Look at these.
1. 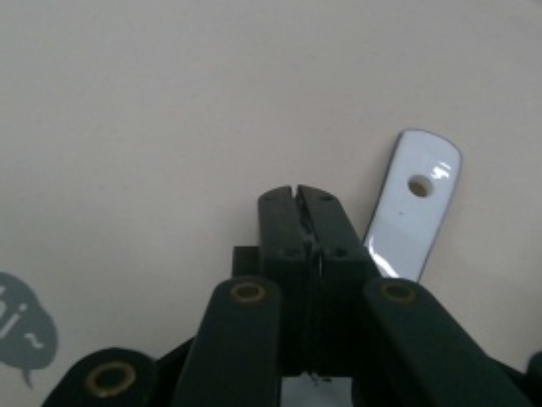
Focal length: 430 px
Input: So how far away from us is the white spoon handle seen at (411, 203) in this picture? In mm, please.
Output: about 119 millimeters
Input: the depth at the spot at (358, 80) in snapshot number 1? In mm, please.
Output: about 132 millimeters
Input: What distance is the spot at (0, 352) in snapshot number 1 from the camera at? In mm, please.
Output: about 113 millimeters
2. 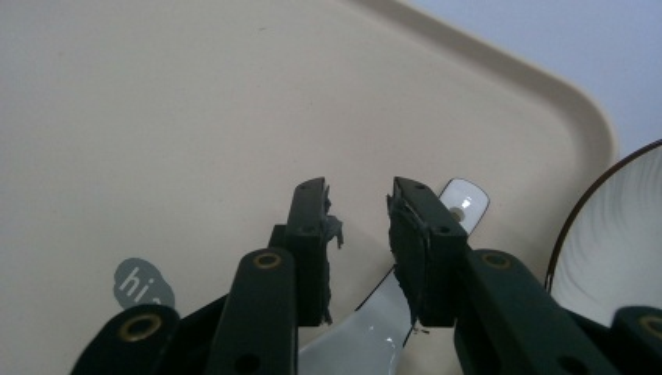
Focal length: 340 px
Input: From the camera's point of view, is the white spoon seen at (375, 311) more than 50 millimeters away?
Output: yep
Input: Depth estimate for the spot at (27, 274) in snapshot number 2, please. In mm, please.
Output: about 143 millimeters
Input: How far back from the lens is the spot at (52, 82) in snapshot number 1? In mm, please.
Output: about 139 millimeters
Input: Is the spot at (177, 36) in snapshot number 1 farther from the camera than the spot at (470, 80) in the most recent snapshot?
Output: nope
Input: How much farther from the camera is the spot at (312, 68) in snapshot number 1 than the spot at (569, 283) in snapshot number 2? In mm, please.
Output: 27 millimeters
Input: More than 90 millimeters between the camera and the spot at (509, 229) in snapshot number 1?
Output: yep
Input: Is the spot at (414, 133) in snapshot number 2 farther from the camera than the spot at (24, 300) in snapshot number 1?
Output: yep
